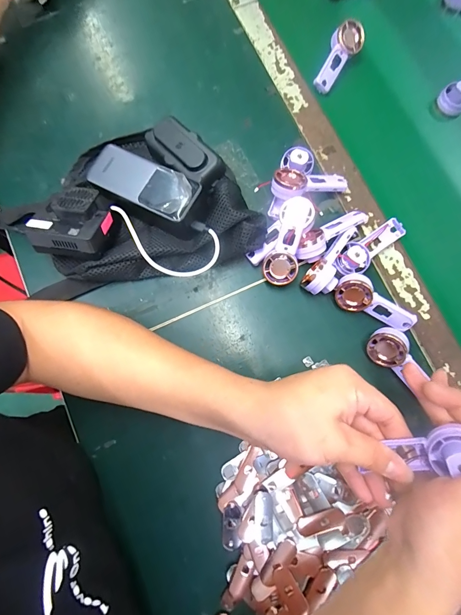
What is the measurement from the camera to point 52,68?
0.433m

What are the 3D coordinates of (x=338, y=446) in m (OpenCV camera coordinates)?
(0.082, 0.105, 0.238)

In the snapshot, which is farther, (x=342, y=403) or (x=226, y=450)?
(x=226, y=450)

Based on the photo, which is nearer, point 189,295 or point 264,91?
point 189,295

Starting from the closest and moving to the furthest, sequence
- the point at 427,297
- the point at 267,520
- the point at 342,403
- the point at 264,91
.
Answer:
1. the point at 342,403
2. the point at 267,520
3. the point at 427,297
4. the point at 264,91

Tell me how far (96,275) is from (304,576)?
1.267ft

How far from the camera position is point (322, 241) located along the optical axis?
357 mm

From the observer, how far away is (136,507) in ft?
1.113

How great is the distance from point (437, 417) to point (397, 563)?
112 millimetres

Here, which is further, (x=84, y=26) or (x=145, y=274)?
(x=84, y=26)

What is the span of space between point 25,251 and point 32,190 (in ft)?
0.288

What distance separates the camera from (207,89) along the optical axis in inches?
16.96

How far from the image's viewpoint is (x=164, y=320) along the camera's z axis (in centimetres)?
37.9

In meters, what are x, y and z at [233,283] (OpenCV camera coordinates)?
(0.004, -0.030, 0.387)

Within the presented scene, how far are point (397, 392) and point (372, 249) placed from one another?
0.170 meters

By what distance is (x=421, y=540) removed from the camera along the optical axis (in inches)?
8.39

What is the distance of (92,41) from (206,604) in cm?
72.1

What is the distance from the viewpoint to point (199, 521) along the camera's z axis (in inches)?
13.16

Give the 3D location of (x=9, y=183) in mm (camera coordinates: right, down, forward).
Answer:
(-286, -162, 409)

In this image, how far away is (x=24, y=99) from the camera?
41.3 cm

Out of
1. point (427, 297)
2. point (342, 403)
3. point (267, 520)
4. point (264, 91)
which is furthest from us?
point (264, 91)

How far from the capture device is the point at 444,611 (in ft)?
0.689

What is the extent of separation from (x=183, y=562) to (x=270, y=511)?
0.105 m
